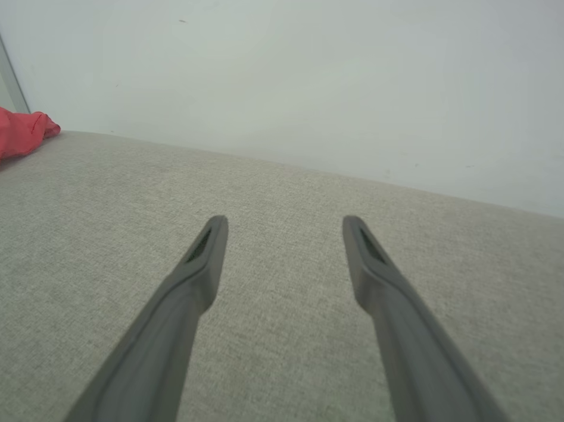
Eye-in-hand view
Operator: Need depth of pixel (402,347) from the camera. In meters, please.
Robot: About 0.063m.
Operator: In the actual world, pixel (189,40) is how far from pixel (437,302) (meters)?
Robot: 0.554m
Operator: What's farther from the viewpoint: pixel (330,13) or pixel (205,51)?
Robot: It would be pixel (205,51).
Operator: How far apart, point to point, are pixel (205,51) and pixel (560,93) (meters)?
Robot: 0.522m
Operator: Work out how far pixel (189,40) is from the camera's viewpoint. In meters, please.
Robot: I'd say 0.506m.
